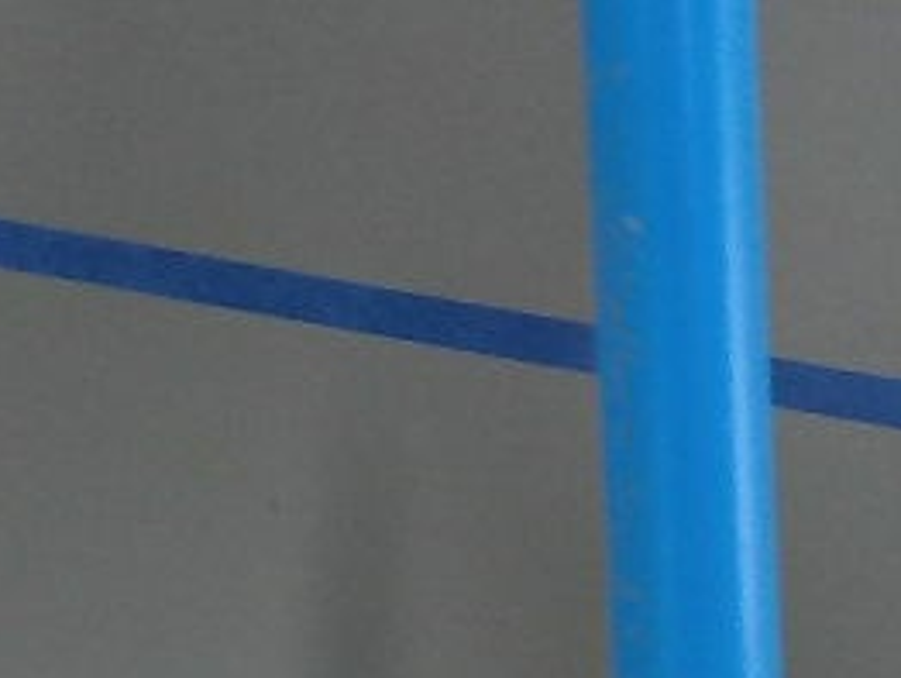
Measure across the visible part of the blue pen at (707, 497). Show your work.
True size ≈ 1.3 cm
Edges: (612, 501), (773, 495)
Size in the image = √((773 - 612)² + (501 - 495)²) = 161 px
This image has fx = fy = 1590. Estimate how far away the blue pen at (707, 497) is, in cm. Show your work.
Depth = focal length × true size / size in the image = 1590 × 1.3 / 161 = 12.8 cm
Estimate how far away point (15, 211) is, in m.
0.34
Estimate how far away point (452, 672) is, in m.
0.35
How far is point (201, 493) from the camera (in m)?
0.35
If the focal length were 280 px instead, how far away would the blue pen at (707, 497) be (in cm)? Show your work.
Depth = focal length × true size / size in the image = 280 × 1.3 / 161 = 2.3 cm
